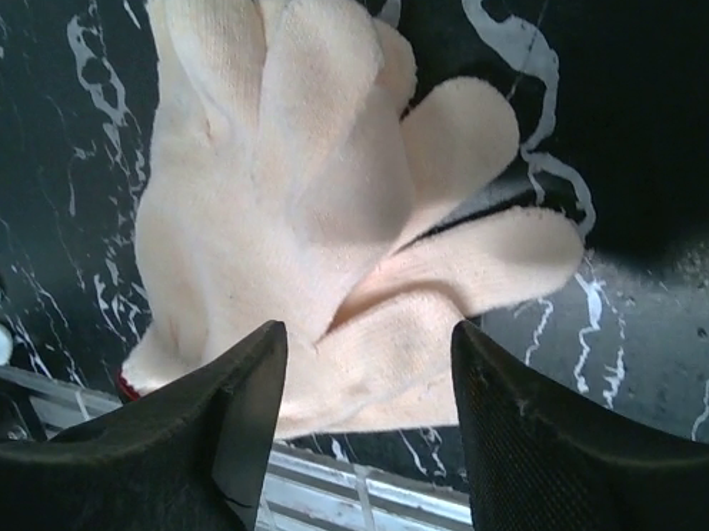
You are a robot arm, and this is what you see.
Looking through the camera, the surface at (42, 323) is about 34.8 centimeters away.
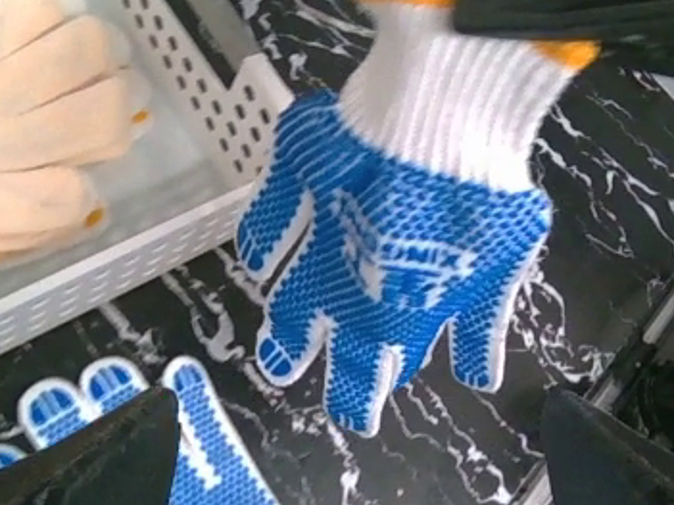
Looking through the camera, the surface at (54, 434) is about 35.2 centimeters away.
